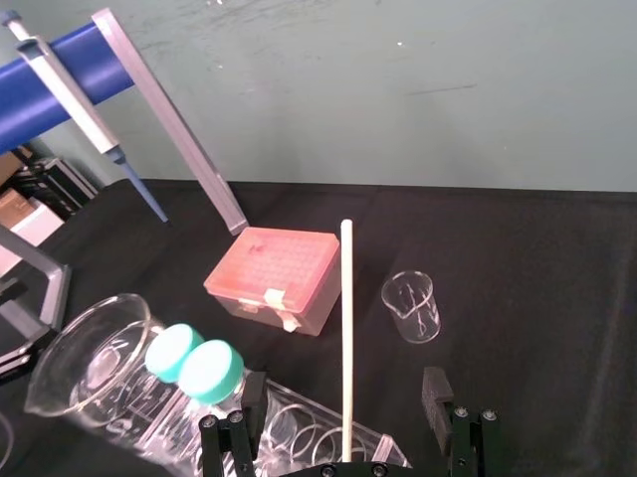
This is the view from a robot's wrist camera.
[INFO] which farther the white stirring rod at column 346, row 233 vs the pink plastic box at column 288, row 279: the pink plastic box
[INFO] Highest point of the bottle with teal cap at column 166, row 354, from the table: 12 centimeters
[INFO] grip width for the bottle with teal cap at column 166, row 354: 3 centimeters
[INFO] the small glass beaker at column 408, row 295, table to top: 5 centimeters
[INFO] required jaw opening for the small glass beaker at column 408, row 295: 3 centimeters
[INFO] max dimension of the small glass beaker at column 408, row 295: 6 centimeters
